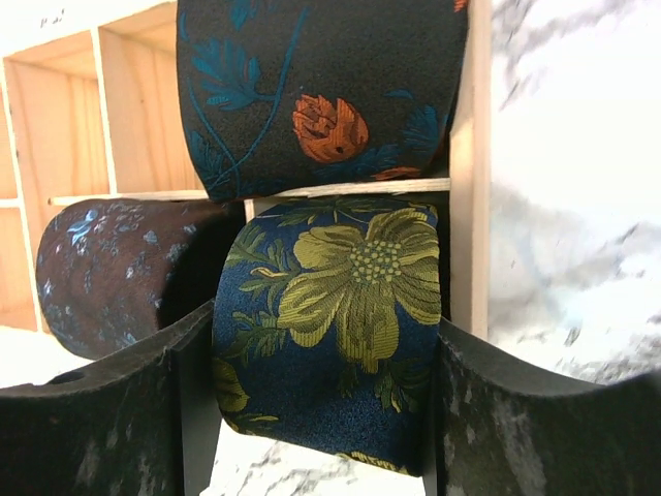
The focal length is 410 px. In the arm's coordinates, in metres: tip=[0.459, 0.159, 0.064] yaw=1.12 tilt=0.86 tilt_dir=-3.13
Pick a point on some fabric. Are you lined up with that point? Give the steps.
Fabric: pixel (326, 314)
Where the gripper would land if lowered straight down: (368, 280)
Offset right in the image: about 0.027 m (as if seen from straight overhead; perspective puts the point's pixel left of the landing spot)
Offset up in the image: about 0.011 m (as if seen from straight overhead; perspective puts the point's pixel below the landing spot)
Image right, in the arm's axes = (cos(yaw), sin(yaw)) = (cos(1.12), sin(1.12)) = (0.436, 0.900)
Image up, in the arm's axes = (-sin(yaw), cos(yaw)) = (-0.900, 0.436)
Move = offset right * image right + offset up * image up = 0.027 * (0.436, 0.900) + 0.011 * (-0.900, 0.436) = (0.002, 0.029) m
Target = tip + move = (0.459, 0.159) + (0.002, 0.029) = (0.461, 0.188) m
Distance to move = sqrt(0.002^2 + 0.029^2) = 0.029 m
Lined up (within 0.02 m)? 0.029 >= 0.02, so no
